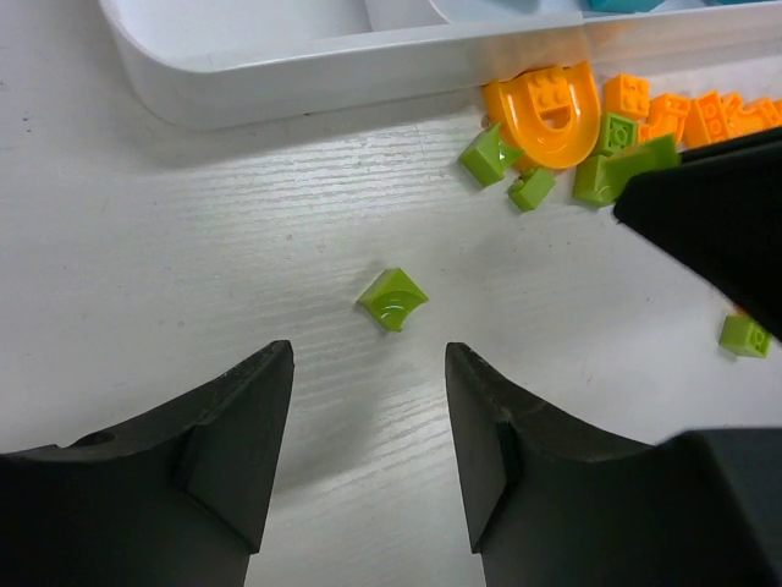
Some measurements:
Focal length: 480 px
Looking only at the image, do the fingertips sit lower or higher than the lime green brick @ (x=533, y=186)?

lower

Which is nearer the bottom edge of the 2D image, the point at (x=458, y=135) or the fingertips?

the fingertips

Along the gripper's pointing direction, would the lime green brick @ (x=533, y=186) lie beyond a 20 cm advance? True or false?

false

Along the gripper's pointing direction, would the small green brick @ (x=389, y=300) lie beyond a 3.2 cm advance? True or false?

false

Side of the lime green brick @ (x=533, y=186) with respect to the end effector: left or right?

right

